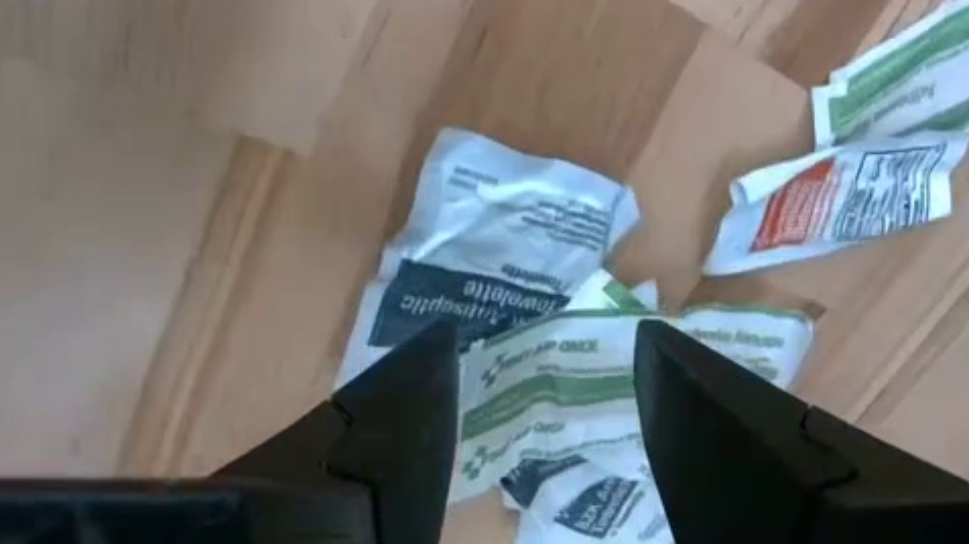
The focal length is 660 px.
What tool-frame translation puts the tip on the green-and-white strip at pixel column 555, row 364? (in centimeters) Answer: 0.2 to the right / 1.0 down / 1.7 forward
